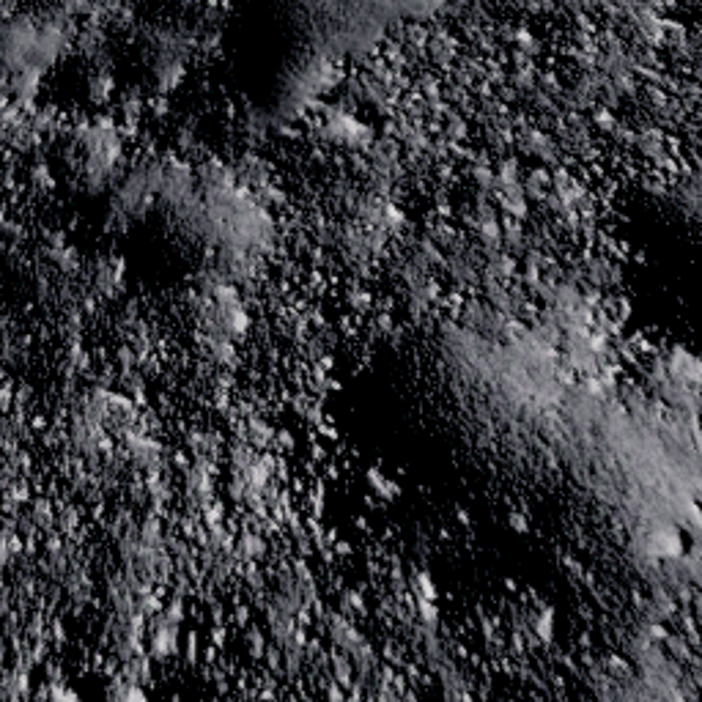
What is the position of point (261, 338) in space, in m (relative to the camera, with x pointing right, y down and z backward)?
(-0.34, -0.07, -3.31)

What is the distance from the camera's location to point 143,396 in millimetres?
3315

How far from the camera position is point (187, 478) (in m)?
3.10

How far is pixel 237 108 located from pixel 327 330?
1.40m

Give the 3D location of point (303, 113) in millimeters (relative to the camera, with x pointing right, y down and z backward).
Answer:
(-218, -1091, -3901)

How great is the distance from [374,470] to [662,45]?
209 centimetres

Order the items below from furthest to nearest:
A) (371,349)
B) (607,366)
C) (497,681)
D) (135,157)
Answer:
(135,157)
(371,349)
(607,366)
(497,681)

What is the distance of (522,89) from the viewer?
3.63 metres

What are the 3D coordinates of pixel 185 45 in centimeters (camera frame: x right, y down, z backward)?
(-89, -164, -444)

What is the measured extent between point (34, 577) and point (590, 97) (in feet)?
8.87

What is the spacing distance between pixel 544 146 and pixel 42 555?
7.69 ft

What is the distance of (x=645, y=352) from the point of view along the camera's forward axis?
9.57ft

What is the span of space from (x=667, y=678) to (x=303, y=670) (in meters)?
0.93

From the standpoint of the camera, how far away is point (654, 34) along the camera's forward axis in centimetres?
359

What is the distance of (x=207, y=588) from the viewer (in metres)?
2.89

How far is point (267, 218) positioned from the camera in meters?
3.62

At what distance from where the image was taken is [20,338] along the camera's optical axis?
11.9ft

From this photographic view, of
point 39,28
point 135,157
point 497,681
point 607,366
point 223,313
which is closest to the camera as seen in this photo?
point 497,681

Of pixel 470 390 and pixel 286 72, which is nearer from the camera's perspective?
pixel 470 390

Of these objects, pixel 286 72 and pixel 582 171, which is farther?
pixel 286 72

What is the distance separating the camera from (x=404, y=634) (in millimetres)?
2684

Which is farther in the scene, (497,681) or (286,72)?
(286,72)

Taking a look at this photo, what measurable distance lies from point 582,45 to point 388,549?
2.23m
